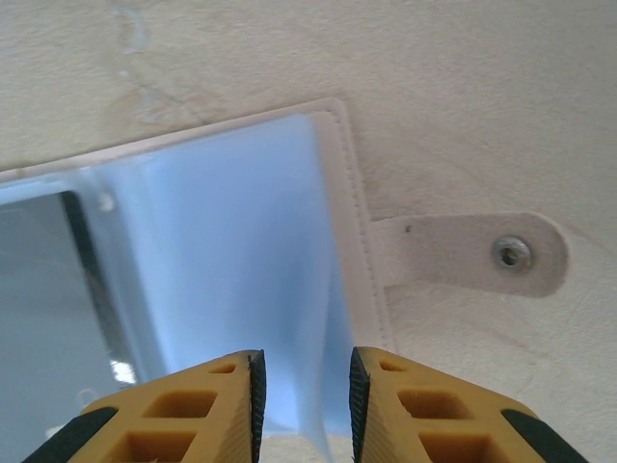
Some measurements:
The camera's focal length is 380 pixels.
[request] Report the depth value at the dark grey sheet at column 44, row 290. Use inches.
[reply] 4.5 in
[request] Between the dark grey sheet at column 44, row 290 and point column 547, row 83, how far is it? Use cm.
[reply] 17.2 cm
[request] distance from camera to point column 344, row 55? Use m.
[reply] 0.119 m
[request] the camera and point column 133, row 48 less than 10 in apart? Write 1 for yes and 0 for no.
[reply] 1
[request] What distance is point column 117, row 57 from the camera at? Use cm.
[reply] 11.6 cm
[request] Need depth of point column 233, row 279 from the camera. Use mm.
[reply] 120 mm
